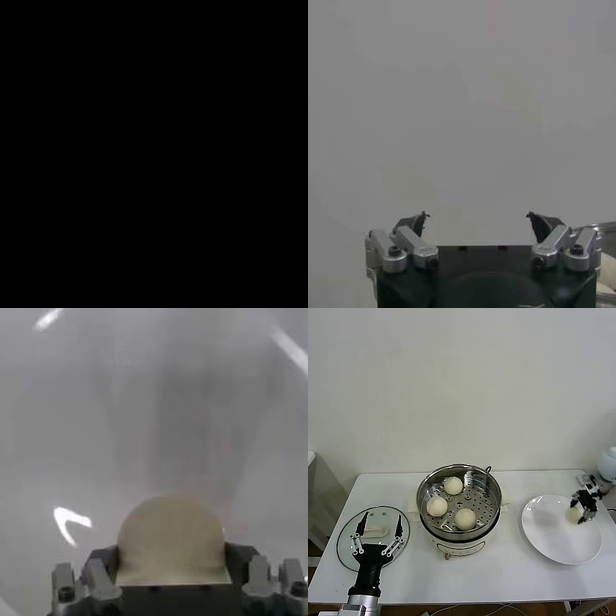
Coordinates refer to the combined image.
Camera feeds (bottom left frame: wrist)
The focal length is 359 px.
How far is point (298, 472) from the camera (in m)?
0.27
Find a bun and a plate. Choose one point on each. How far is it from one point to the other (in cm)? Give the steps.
Bun: at (171, 541), depth ≈ 22.6 cm
Plate: at (32, 435), depth ≈ 26.2 cm
Difference in the image plane ≈ 12.4 cm
Depth difference = 26.2 - 22.6 = 3.6 cm
Total distance = sqrt(difference in the image plane^2 + depth difference^2) = sqrt(12.4^2 + 3.6^2) = 12.9 cm
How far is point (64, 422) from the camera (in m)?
0.26
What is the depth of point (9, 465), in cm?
25.9
